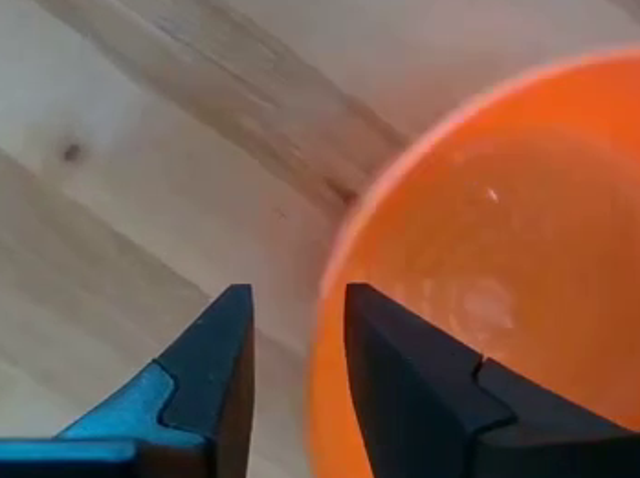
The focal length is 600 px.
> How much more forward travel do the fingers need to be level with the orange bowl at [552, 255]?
I'd say 37 mm.
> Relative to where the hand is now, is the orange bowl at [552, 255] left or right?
From what I can see, right.
